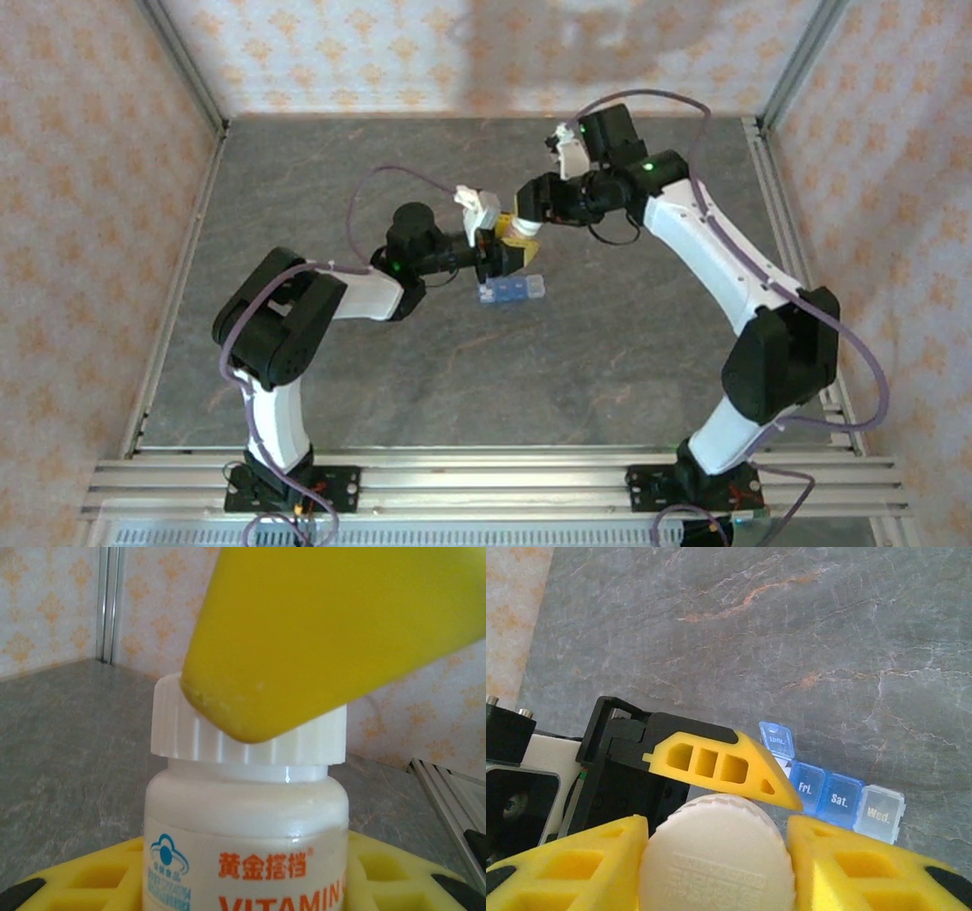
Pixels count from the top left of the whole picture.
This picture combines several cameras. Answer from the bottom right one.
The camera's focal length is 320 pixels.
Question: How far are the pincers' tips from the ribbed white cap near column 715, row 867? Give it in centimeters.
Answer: 1.4

